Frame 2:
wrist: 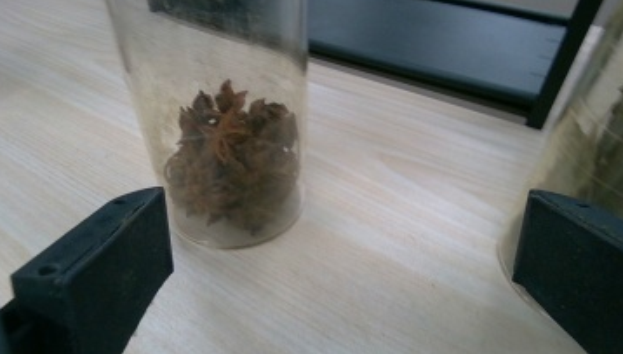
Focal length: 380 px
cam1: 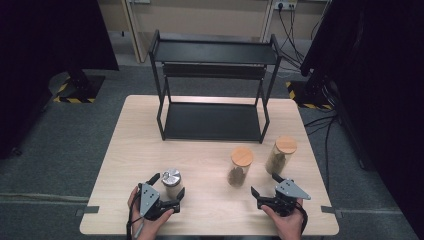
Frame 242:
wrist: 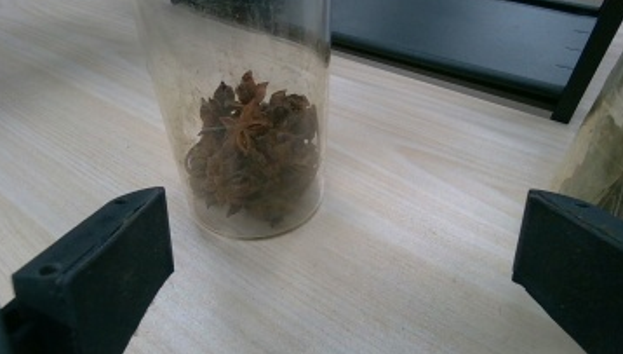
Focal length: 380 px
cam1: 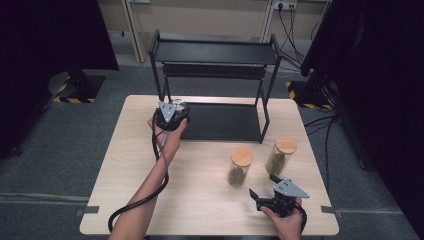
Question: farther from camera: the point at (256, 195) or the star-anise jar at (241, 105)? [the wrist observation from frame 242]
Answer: point at (256, 195)

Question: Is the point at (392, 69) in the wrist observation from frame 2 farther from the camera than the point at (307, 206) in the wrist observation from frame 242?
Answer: yep

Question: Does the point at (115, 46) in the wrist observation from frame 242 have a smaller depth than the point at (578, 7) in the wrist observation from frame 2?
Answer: nope

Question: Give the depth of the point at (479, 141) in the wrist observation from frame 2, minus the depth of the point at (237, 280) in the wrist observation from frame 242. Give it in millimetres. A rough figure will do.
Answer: 79

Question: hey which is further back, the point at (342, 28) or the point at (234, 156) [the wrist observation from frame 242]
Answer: point at (342, 28)

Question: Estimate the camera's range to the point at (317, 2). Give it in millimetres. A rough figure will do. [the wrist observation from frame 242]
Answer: 116

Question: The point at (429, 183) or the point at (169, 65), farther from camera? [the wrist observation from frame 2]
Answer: point at (429, 183)

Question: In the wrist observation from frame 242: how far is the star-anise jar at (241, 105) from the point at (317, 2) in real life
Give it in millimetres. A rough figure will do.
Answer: 40

